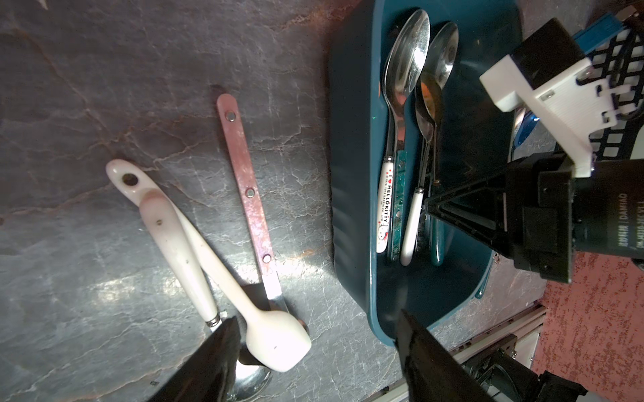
**In gripper-forward terms, how far away is the white ceramic spoon at (278, 341) from the tips, in cm?**
approx. 3.9 centimetres

**In gripper-forward terms, how far away is the plain white handle at (417, 200) from the tips, in cm?**
approx. 14.3 centimetres

**The gripper should point straight at the white ceramic spoon at (278, 341). How far must it move in each in-plane direction, in cm?**
left: 2.9 centimetres / down: 6.9 centimetres

**Is the plain white handle at (417, 200) on the gripper's right or left side?**
right

